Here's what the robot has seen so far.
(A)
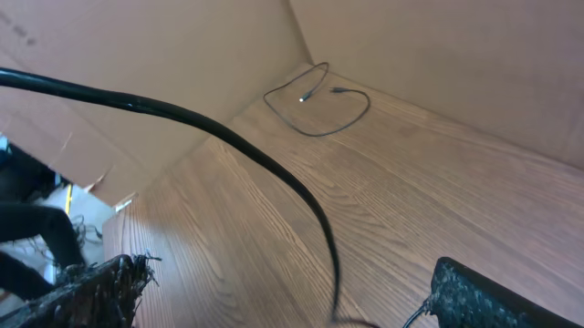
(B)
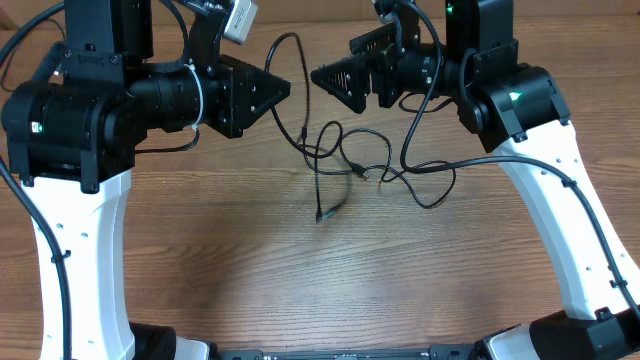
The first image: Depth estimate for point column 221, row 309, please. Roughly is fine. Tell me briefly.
Approximately 0.53 meters.
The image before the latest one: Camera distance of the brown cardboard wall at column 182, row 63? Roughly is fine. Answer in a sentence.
I'd say 0.79 meters.
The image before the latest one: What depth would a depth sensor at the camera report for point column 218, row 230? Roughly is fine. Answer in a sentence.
I'd say 0.66 meters.
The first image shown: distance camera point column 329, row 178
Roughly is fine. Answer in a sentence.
It's about 0.62 meters away.
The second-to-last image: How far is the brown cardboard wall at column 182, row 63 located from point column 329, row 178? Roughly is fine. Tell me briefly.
approx 0.50 meters
